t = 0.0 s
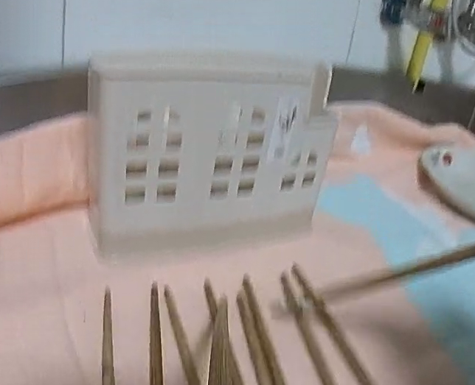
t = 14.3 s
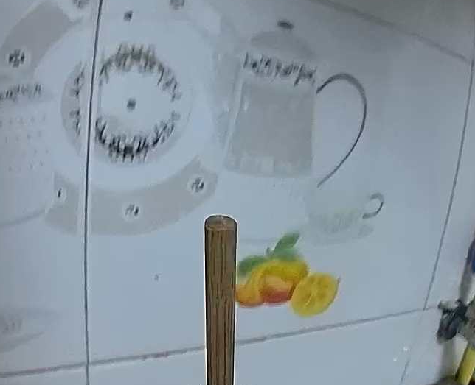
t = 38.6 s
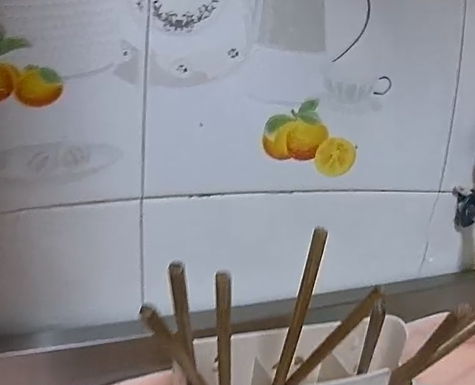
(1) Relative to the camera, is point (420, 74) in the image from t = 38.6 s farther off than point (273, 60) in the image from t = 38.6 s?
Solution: yes
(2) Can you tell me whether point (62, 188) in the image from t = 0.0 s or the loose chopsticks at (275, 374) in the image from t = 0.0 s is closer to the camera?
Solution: The loose chopsticks at (275, 374) in the image from t = 0.0 s is closest.
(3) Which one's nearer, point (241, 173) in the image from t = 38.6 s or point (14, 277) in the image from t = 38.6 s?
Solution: Should be point (14, 277) in the image from t = 38.6 s.
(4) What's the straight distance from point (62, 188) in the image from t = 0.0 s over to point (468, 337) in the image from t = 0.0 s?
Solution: roughly 349 millimetres
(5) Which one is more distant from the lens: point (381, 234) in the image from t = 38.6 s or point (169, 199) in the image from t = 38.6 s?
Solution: Looks like point (381, 234) in the image from t = 38.6 s.
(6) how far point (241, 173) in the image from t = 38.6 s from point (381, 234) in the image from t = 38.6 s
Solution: Looks like 181 millimetres.
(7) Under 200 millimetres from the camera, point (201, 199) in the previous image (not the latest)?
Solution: no
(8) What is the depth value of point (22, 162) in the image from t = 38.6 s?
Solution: Point (22, 162) in the image from t = 38.6 s sits about 306 millimetres away.
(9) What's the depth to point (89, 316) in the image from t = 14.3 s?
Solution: That's 261 millimetres.
